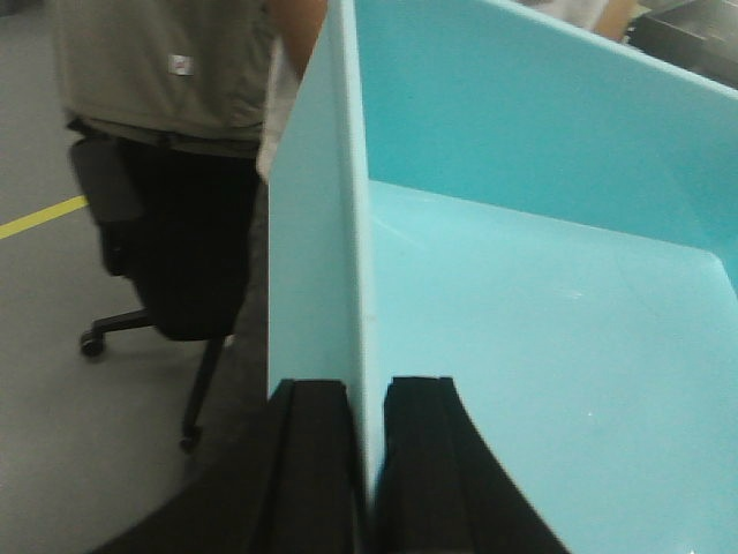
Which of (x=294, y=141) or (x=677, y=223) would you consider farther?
(x=677, y=223)

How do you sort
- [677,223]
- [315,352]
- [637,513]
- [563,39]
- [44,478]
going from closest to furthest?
[315,352]
[563,39]
[637,513]
[677,223]
[44,478]

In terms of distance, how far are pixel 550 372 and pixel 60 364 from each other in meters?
1.340

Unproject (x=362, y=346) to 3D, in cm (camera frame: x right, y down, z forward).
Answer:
(0.2, 1.9, 11.3)

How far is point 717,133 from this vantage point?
0.245m

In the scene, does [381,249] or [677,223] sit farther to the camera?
[677,223]

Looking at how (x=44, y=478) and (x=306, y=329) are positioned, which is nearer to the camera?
(x=306, y=329)

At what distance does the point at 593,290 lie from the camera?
0.914 ft

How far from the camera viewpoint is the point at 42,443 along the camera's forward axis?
3.910 feet

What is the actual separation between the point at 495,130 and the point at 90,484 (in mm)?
1209

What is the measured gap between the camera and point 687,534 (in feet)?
0.790

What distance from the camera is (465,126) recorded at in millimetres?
228

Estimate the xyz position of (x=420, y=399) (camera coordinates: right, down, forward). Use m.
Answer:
(0.012, 0.026, 0.100)

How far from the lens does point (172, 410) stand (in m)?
1.317

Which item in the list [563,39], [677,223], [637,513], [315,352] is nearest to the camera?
[315,352]

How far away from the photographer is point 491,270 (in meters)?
0.260

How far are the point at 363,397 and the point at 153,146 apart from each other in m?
0.855

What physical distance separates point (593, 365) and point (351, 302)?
0.180 m

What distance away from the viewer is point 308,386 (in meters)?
0.108

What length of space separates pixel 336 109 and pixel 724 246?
0.925 ft

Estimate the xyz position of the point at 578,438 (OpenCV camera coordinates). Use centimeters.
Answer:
(9.4, 7.8, 24.1)

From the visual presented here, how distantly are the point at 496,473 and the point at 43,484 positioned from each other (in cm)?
130.5

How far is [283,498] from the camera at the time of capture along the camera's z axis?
0.078 meters
